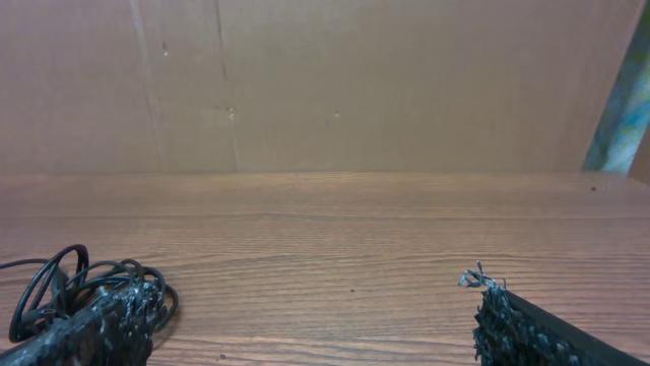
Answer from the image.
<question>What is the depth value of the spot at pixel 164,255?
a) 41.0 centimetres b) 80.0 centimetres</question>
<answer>a</answer>
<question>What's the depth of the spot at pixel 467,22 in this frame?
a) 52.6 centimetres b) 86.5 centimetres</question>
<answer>a</answer>
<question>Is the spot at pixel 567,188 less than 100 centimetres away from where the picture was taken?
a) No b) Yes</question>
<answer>b</answer>
